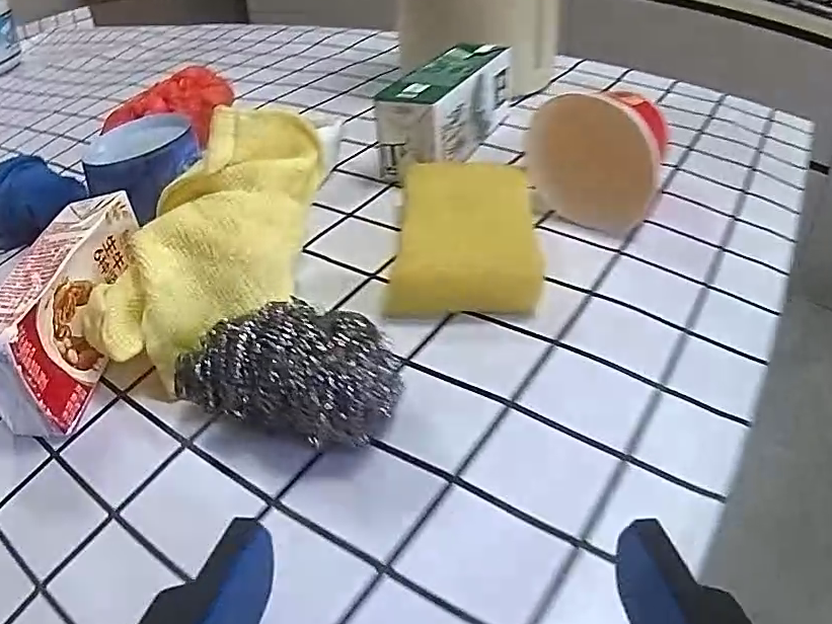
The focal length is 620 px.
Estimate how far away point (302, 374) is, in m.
0.194
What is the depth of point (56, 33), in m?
0.899
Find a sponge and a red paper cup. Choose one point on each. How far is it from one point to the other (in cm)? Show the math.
Sponge: at (471, 251), depth ≈ 25.4 cm
Red paper cup: at (595, 151), depth ≈ 28.6 cm
Difference in the image plane ≈ 8.6 cm
Depth difference = 28.6 − 25.4 = 3.2 cm
Distance = √(difference in the image plane² + depth difference²) = √(8.6² + 3.2²) = 9.2 cm
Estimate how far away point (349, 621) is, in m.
0.164
